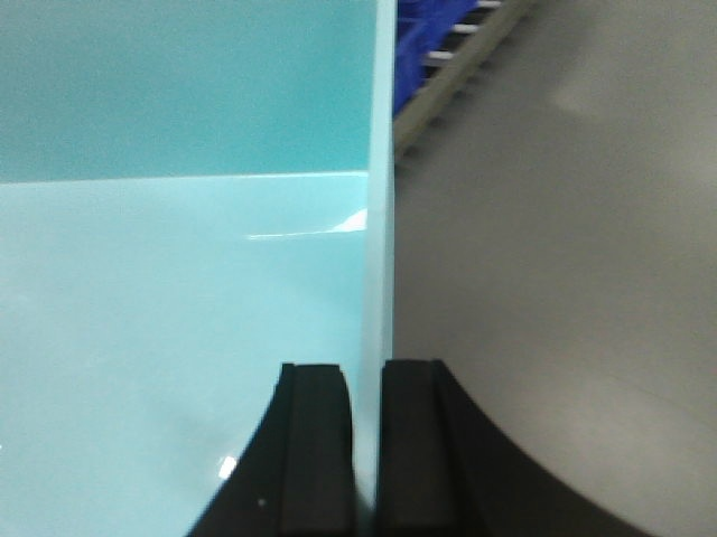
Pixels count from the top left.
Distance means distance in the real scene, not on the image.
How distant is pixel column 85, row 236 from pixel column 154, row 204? 31 millimeters
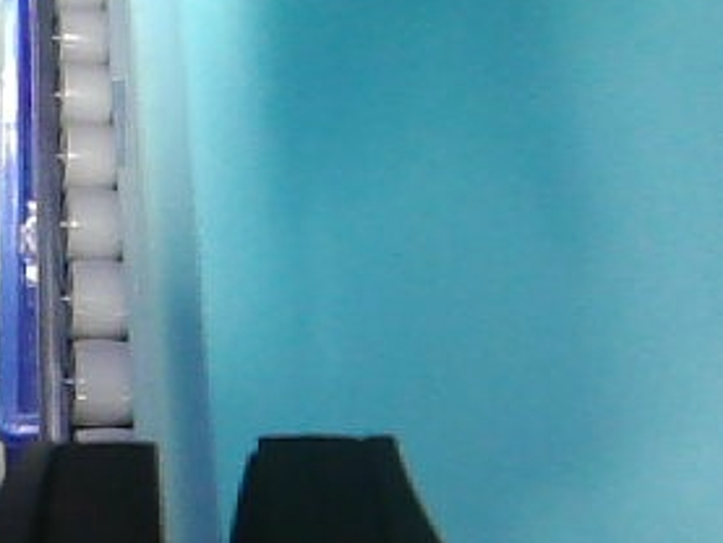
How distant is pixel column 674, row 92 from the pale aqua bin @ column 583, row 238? 29 millimeters
